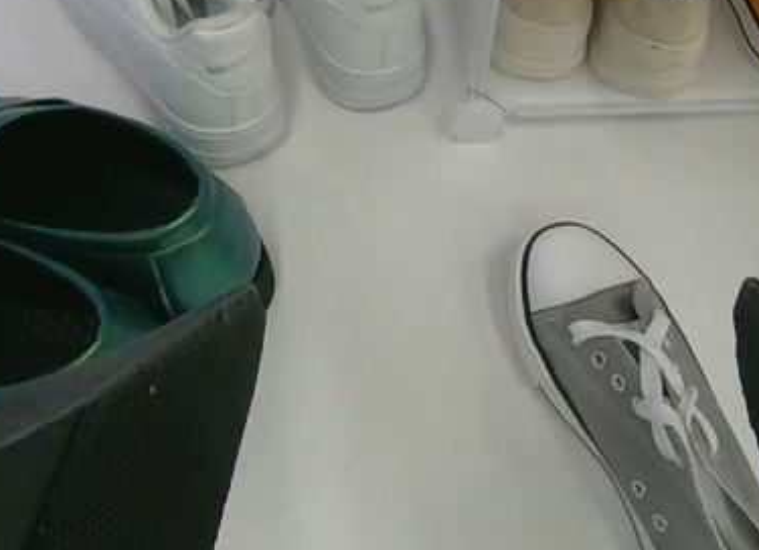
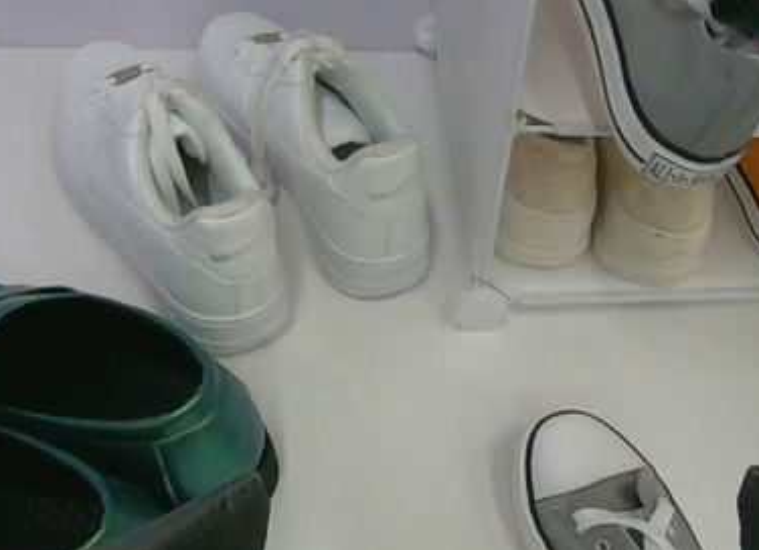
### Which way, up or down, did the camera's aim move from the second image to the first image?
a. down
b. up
a.

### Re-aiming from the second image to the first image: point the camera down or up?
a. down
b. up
a.

